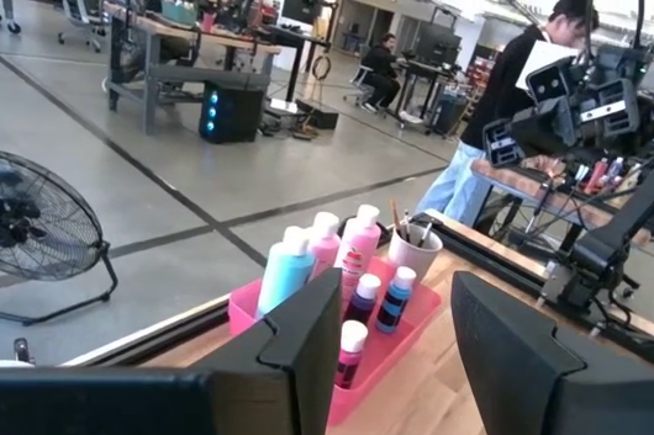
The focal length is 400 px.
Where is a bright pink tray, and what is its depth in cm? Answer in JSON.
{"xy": [386, 340], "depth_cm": 57.0}
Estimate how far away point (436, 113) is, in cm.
568.6
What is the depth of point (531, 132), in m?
0.449
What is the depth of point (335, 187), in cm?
338.7
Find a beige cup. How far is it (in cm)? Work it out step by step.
Location: (407, 256)
Edges: (392, 238), (432, 263)
Size in the image = sqrt((432 - 392)^2 + (263 - 238)^2) = 47 px
Physical size ≈ 7.4 cm
Depth = focal length * physical size / size in the image = 400 * 7.4 / 47 = 63.0 cm
